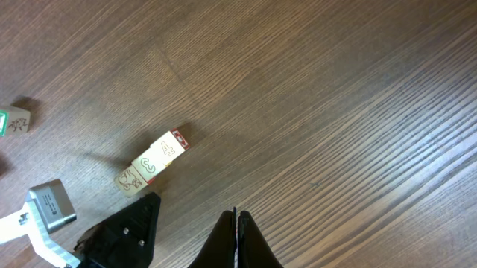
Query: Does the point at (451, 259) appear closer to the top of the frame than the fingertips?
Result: no
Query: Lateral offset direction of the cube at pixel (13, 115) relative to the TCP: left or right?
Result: left
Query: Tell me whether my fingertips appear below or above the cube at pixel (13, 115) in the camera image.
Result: below
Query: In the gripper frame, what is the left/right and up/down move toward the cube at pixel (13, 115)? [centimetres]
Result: 26.6 left, then 2.8 down
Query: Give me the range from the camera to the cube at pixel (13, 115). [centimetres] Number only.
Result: 28.5
